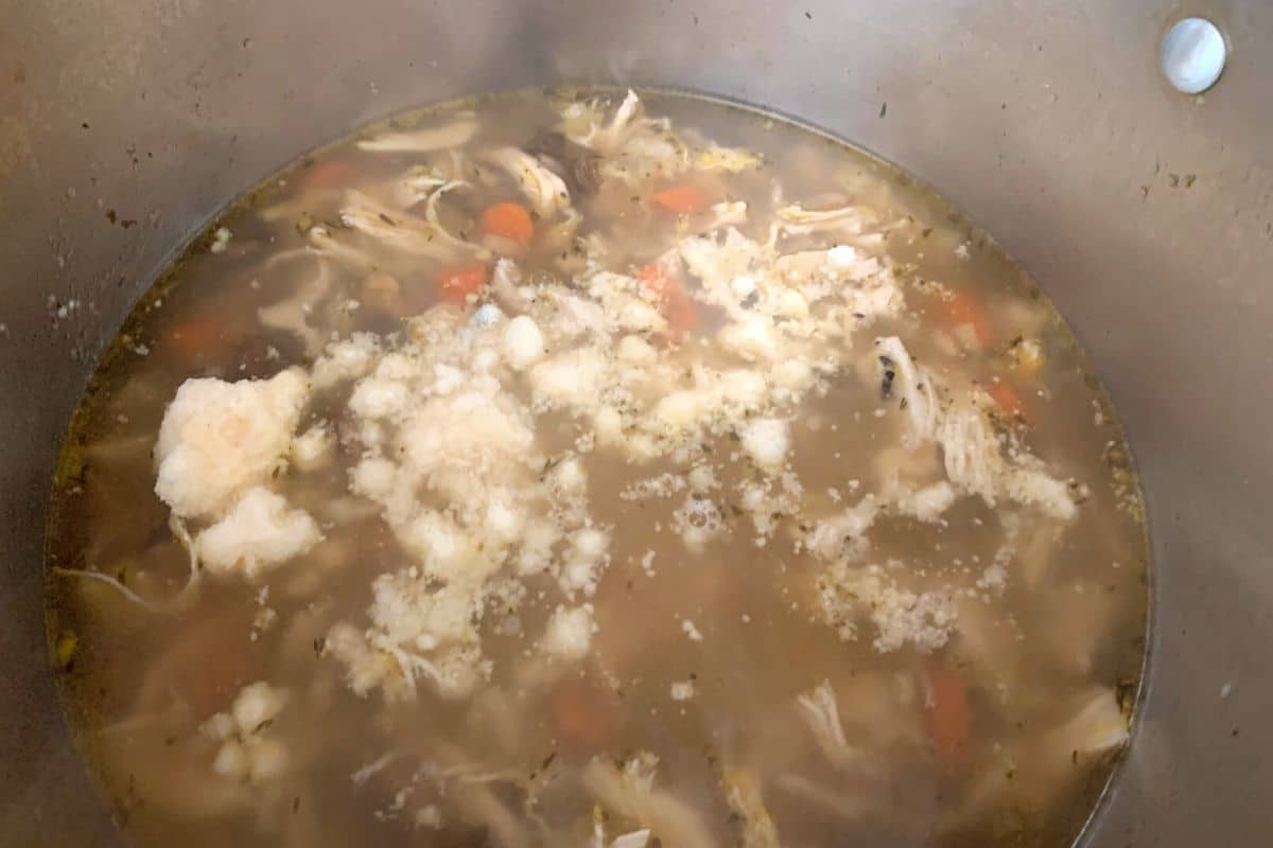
How much length does the cheese crumb near (256, 535) have? Use cm.
Answer: About 2.6 centimeters
If you measured the diced carrot near (947, 713) with a tape, what would you get along its longest side? Use cm.
Answer: About 2.0 centimeters
